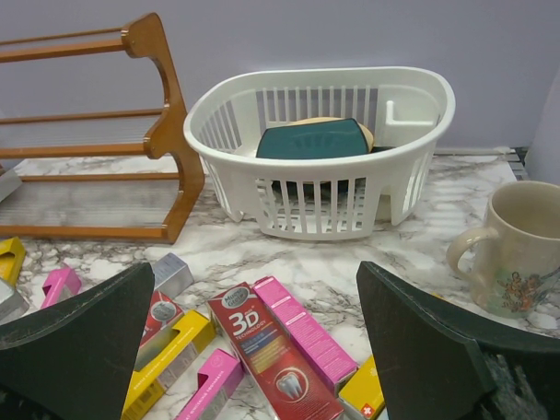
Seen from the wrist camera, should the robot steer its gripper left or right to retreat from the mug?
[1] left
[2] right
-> 1
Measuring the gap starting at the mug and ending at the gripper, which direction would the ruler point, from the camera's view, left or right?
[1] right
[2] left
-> 2
